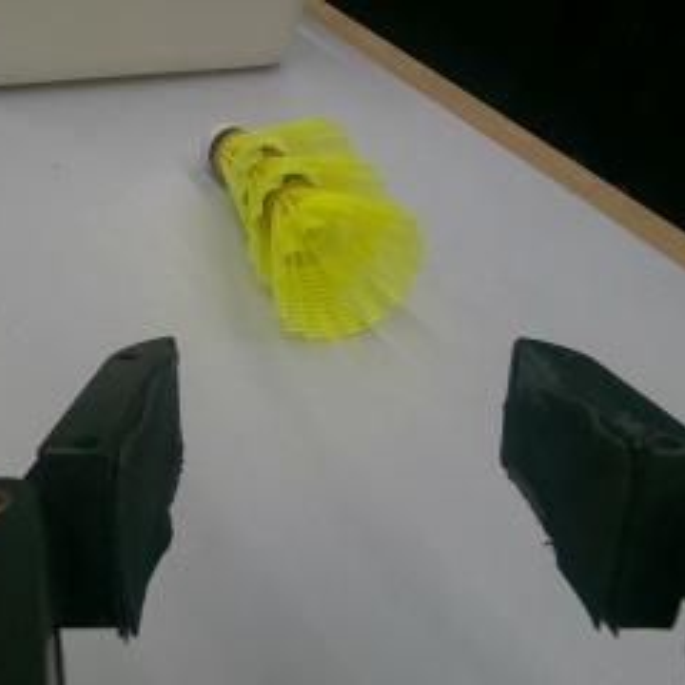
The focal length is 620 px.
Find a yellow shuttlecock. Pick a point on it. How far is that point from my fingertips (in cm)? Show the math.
Where the fingertips would meet: pixel (339, 378), depth ≈ 11.2 cm
Yellow shuttlecock: pixel (335, 238), depth ≈ 26.4 cm
Ahead = object depth − fingertip depth = 26.4 − 11.2 = 15.2 cm
Right of the fingertips ≈ 1.0 cm
Down from the fingertips ≈ -5.1 cm
Distance = √(ahead² + right² + down²) = √(15.2² + 1.0² + (-5.1)²) = 16.1 cm
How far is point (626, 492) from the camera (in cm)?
7.1
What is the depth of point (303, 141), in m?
0.269
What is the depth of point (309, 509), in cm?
20.3
